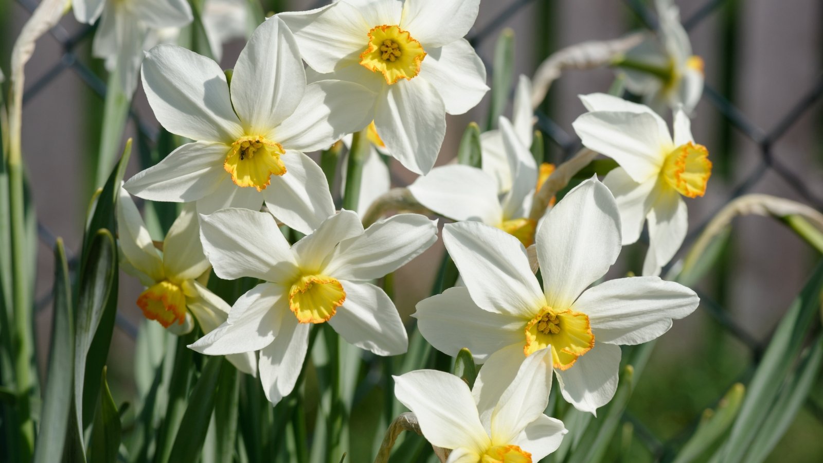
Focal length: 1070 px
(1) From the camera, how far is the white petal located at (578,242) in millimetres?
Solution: around 273 mm
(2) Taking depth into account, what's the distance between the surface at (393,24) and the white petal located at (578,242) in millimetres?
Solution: around 75 mm
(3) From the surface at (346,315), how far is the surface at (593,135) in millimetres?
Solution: around 85 mm
